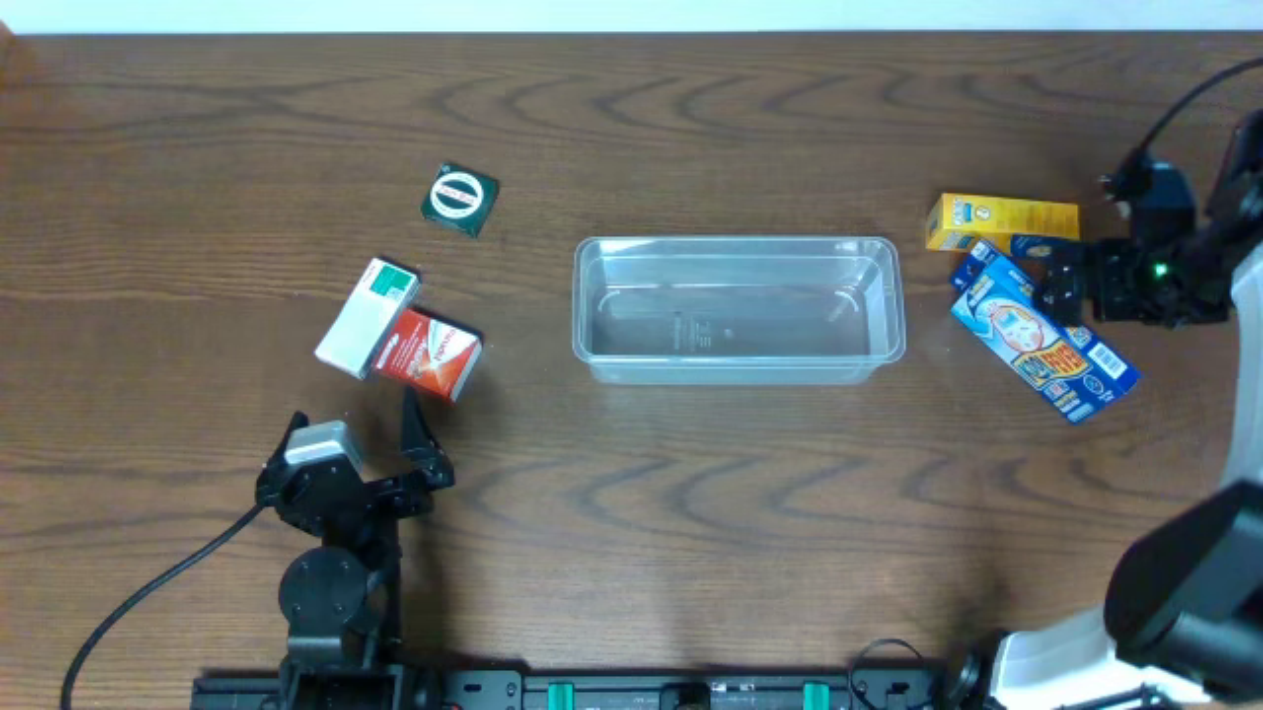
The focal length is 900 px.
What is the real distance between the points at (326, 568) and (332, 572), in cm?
0.5
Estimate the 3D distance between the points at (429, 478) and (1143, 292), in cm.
57.2
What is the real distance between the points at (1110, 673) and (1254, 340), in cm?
20.9
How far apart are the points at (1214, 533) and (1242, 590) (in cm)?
3.2
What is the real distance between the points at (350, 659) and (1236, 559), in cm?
51.1
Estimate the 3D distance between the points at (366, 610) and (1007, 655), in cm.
46.7
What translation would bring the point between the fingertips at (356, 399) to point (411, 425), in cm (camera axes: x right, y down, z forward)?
5.7, 1.8, -4.3
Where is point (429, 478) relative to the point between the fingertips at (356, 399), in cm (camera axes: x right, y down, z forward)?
6.7, 6.3, -2.7
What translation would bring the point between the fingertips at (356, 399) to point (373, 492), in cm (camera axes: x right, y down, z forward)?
3.6, 6.7, -7.2
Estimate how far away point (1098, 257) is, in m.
0.69
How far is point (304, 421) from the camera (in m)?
0.76
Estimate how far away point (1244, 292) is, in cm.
52.9
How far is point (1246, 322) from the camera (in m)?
0.52
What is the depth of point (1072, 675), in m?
0.57
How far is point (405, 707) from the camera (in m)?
0.66
